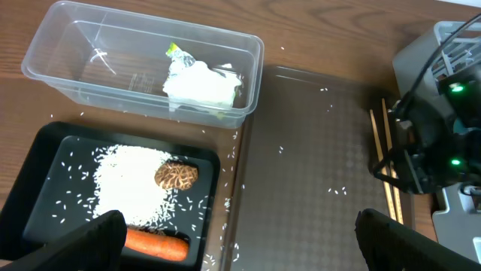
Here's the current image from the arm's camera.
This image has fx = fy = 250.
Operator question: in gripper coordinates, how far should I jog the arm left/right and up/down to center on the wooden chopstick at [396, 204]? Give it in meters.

right 0.259 meters, down 0.210 meters

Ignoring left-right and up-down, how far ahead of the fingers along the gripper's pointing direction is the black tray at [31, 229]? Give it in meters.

0.177 meters

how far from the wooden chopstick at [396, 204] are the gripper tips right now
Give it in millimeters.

414 millimeters

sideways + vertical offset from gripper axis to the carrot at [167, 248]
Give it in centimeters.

left 10.1 centimeters, down 21.1 centimeters

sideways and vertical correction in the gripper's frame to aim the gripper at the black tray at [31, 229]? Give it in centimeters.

left 29.8 centimeters, down 19.7 centimeters

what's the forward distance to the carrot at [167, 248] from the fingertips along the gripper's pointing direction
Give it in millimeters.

159 millimeters

